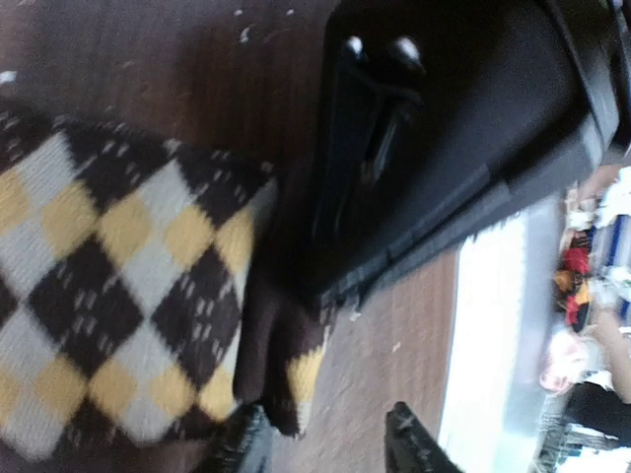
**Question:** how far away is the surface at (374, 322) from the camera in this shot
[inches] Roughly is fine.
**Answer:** 5 inches

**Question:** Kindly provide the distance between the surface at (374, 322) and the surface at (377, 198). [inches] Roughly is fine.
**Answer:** 3 inches

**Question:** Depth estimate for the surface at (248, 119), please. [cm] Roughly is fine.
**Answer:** 9 centimetres

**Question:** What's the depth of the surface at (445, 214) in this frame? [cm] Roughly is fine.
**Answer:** 7 centimetres

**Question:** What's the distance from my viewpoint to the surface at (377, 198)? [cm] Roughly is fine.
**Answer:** 6 centimetres

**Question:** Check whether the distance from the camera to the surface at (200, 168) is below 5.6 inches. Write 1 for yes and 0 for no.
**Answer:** 1

